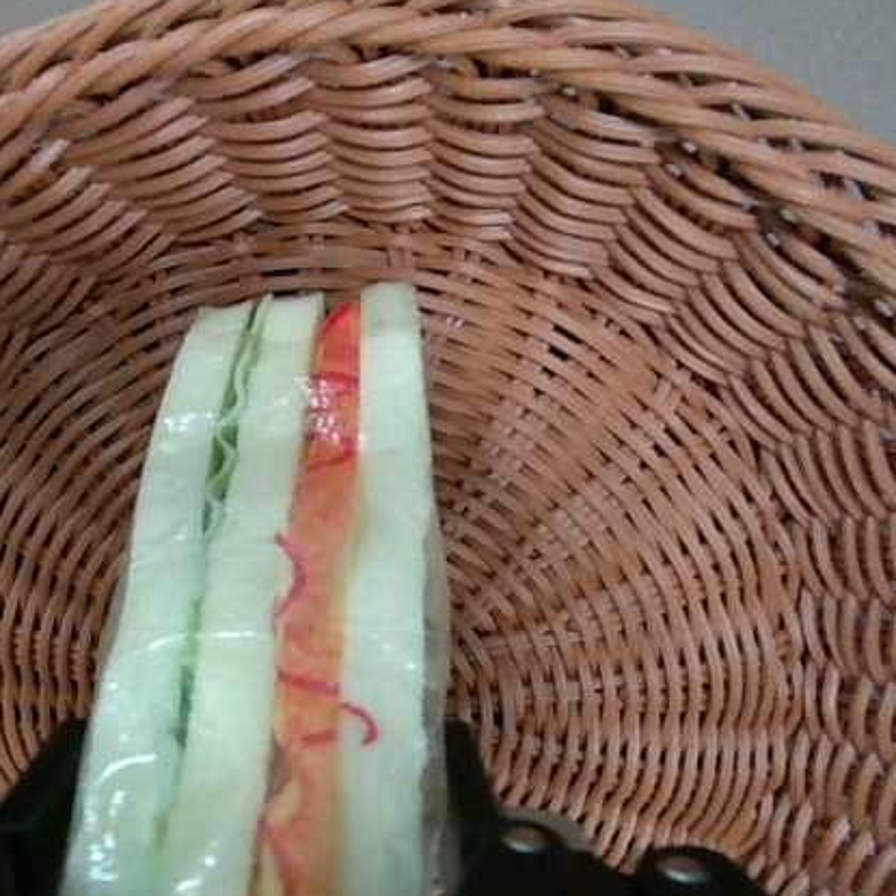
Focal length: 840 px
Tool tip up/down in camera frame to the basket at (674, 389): Up
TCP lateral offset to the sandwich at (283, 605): Right 5 mm
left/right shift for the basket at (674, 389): Right 87 mm
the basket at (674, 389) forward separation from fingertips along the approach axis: 30 mm
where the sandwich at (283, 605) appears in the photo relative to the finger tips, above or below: Above
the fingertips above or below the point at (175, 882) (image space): Above
